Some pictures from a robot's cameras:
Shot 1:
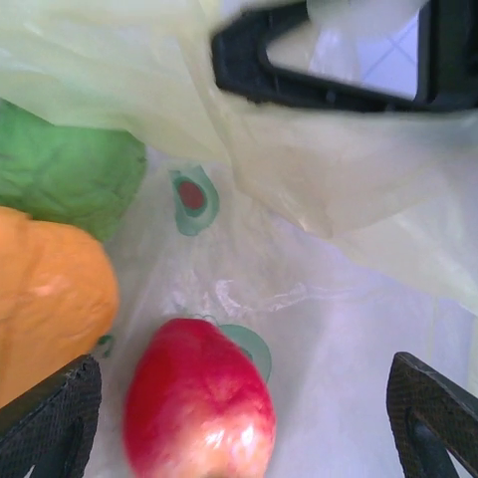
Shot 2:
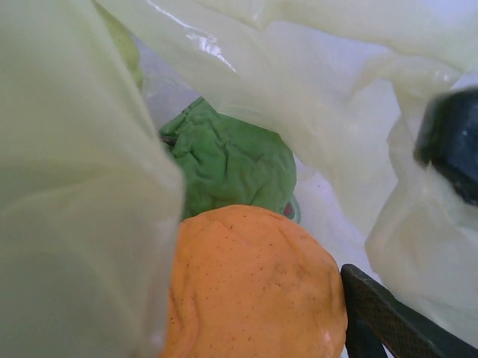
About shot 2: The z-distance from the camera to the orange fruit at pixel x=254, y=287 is 8.1 cm.
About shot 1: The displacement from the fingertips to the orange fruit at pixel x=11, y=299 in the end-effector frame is 7.0 cm to the left, 0.4 cm up and 2.6 cm forward.
